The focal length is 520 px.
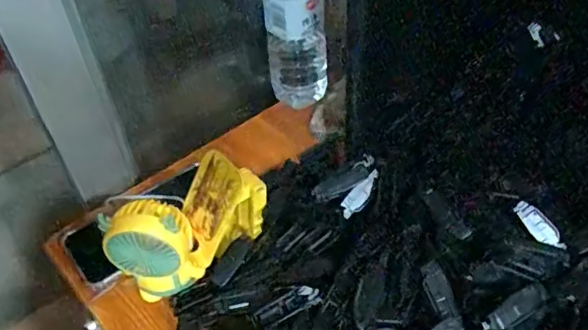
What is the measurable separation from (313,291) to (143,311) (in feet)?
0.522

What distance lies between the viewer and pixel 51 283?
1190 millimetres

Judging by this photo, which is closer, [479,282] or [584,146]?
[479,282]

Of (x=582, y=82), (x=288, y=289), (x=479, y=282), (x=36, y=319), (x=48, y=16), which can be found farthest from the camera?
(x=36, y=319)

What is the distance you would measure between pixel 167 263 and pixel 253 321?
0.084 metres

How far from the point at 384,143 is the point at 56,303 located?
965 millimetres

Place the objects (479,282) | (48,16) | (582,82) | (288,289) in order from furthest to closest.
1. (48,16)
2. (582,82)
3. (288,289)
4. (479,282)

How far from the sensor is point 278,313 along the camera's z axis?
0.415 m

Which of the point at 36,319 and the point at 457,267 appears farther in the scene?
the point at 36,319

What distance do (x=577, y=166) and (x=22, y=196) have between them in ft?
4.445

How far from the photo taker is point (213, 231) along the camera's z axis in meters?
0.448

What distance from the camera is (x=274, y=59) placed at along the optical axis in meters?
0.656

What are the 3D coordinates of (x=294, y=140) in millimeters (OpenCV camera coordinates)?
(0, -32, 687)

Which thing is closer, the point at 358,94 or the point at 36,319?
the point at 358,94

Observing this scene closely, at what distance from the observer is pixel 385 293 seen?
39.9cm

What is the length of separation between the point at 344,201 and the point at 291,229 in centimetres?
5.3

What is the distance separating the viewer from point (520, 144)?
0.490m

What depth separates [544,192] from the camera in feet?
1.628

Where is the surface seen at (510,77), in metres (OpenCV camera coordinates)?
(0.195, -0.078, 0.472)

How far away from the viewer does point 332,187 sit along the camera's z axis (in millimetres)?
464

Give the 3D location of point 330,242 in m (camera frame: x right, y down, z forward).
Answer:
(0.030, 0.065, 0.434)

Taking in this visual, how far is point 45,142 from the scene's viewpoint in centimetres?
156.1

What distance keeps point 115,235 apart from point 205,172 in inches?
3.78
